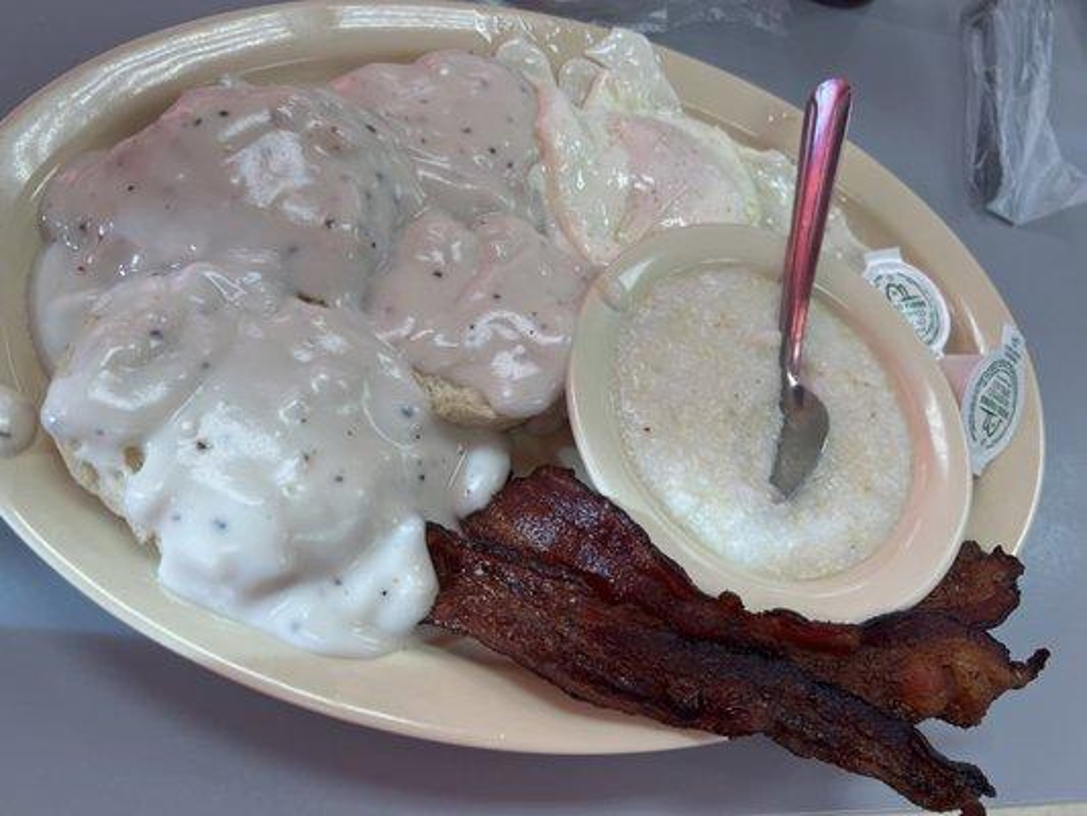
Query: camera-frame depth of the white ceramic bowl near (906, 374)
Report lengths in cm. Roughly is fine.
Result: 56 centimeters.
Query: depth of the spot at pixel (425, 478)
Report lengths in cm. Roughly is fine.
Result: 50 centimeters.
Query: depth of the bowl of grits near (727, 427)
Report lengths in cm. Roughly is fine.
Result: 53 centimeters.
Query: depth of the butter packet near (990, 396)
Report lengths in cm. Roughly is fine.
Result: 58 centimeters.
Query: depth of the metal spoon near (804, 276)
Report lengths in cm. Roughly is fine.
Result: 56 centimeters.
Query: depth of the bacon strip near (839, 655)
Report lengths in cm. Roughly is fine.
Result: 50 centimeters.
